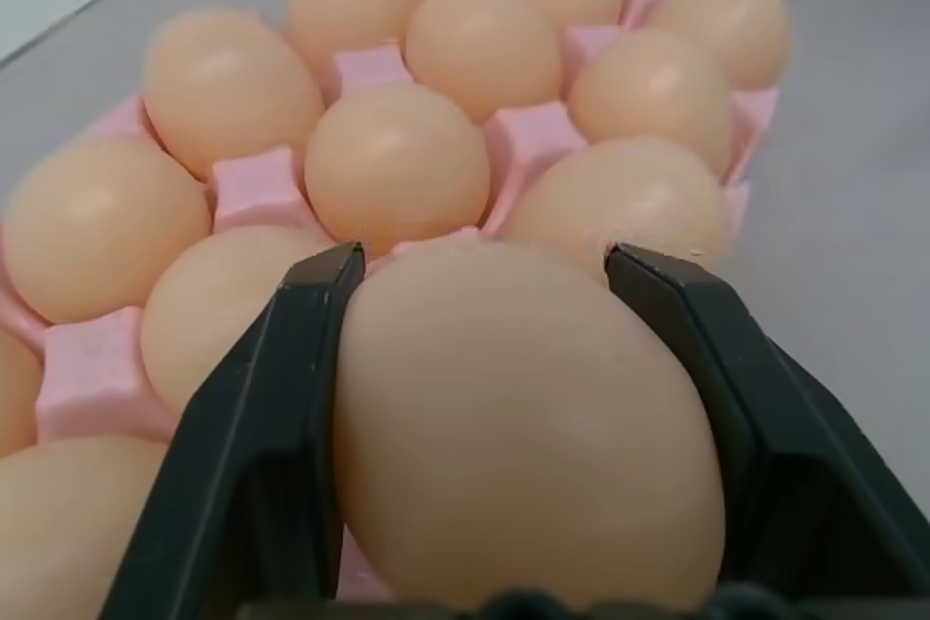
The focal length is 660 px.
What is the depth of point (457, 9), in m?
0.155
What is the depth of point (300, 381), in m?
0.065
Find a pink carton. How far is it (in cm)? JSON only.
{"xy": [97, 391], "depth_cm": 10.5}
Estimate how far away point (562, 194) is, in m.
0.122
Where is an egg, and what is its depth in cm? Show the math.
Pixel: (480, 44)
Edges: (423, 4), (556, 97)
Size in the image = sqrt((556 - 423)^2 + (97 - 4)^2) = 162 px
Physical size ≈ 3.9 cm
Distance = focal length * physical size / size in the image = 660 * 3.9 / 162 = 15.9 cm
